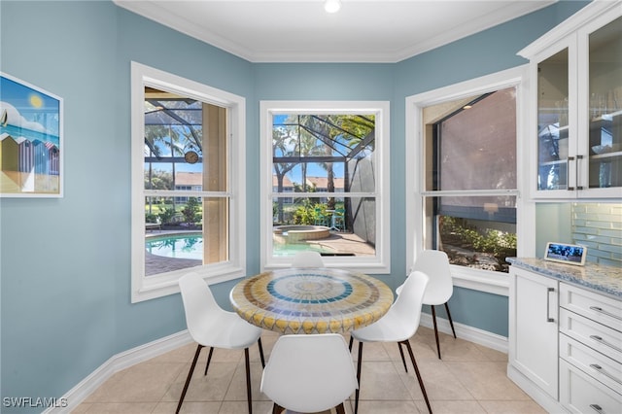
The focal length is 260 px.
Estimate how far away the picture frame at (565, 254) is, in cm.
178.4
